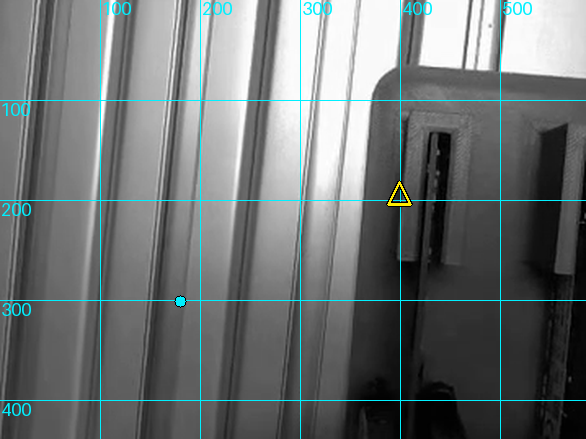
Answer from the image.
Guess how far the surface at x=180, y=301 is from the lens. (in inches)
approximately 7 inches

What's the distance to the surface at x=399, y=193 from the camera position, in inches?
approximately 7 inches

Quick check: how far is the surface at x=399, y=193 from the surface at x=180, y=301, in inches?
approximately 3 inches

